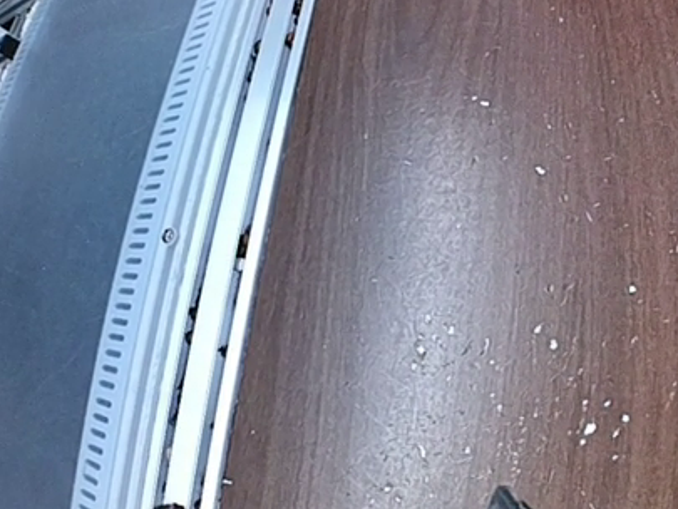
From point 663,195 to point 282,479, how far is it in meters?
0.23

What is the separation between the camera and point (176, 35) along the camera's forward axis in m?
0.44

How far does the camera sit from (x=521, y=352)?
0.782 ft

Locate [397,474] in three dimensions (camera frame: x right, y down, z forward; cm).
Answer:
(2.7, 10.1, 24.8)

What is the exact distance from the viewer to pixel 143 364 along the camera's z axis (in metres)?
0.34

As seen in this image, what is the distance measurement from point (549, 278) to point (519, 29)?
0.14 m

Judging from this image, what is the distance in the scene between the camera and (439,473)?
239 mm

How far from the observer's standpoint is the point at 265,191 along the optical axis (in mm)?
340

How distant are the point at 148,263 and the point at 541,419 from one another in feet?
0.87

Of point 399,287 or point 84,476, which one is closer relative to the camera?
point 399,287

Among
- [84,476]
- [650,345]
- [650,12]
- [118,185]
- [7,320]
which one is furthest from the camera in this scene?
[7,320]

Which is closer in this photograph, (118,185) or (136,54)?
(118,185)

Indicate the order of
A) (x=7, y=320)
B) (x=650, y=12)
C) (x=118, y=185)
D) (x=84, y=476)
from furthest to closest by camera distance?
(x=7, y=320) > (x=118, y=185) > (x=84, y=476) > (x=650, y=12)

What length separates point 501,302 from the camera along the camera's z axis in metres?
0.25

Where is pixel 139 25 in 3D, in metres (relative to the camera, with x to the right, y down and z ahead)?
(-0.188, -0.215, 0.484)

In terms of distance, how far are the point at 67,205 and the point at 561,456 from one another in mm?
416

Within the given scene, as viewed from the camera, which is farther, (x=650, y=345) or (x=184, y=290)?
(x=184, y=290)

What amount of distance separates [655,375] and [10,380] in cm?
46.1

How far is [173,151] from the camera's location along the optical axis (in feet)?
1.29

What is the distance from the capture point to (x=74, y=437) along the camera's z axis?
357 millimetres

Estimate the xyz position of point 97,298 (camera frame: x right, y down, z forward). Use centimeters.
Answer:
(-17.4, 3.3, 38.5)

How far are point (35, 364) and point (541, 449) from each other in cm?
37.6

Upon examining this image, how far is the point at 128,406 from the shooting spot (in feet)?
1.11
